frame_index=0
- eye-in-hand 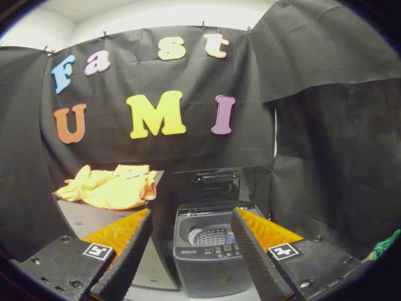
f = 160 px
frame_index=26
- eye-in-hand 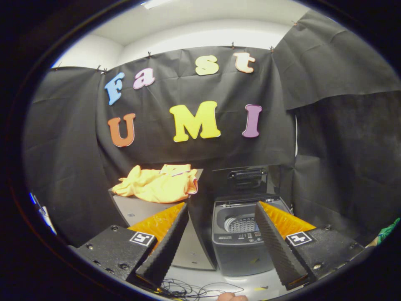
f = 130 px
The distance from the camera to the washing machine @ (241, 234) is 42.6 centimeters.
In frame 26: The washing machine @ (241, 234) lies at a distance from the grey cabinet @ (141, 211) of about 41.5 centimeters.
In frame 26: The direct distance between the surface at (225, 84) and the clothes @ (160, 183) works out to 88.5 centimeters.
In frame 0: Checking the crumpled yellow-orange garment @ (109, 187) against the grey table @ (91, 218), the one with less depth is the grey table.
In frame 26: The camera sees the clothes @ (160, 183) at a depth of 52.5 centimeters.
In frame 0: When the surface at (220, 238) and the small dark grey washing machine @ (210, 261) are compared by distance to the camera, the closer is the small dark grey washing machine @ (210, 261).
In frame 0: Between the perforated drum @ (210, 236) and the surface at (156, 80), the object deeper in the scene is the surface at (156, 80).
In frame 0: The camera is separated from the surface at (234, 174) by 67.0 centimeters.
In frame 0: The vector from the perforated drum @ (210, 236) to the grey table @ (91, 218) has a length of 43.5 centimeters.
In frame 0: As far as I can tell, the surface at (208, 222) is 62.4 centimeters from the camera.
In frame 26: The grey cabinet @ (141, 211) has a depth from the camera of 44.4 centimeters.
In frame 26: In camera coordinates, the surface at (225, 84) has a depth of 89.6 centimeters.
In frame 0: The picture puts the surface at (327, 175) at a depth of 61.5 centimeters.
